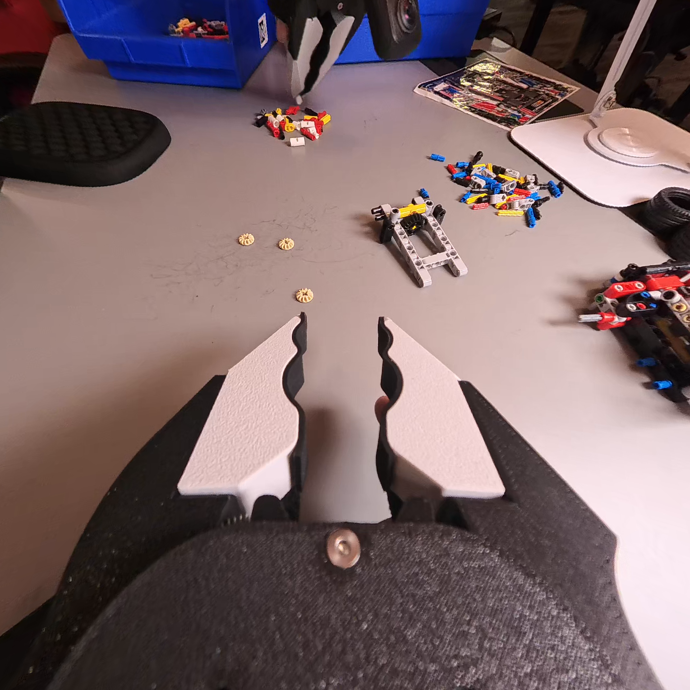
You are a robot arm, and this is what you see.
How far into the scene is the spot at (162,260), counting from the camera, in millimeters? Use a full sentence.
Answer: Relative to the camera, the spot at (162,260) sits at a depth of 238 millimeters.
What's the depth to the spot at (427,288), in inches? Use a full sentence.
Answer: From the lens, the spot at (427,288) is about 9.1 inches away.
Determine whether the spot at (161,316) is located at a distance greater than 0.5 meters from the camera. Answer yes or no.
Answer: no
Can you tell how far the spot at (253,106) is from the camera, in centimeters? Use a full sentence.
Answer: Relative to the camera, the spot at (253,106) sits at a depth of 38.3 centimeters.
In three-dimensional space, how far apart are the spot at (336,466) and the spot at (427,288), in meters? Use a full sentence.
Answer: The spot at (336,466) and the spot at (427,288) sit about 0.150 meters from each other.
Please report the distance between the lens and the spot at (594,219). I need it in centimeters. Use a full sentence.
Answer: Looking through the camera, the spot at (594,219) is about 27.9 centimeters away.
